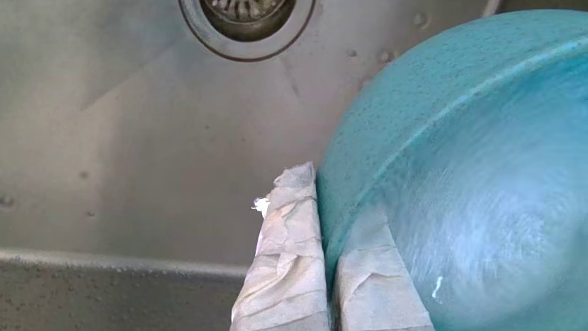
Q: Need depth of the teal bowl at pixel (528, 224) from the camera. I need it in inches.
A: 6
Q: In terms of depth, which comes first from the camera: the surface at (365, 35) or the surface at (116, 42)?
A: surface at (116, 42)
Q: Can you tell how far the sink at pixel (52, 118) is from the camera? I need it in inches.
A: 14
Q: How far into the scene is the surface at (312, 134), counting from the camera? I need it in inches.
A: 17
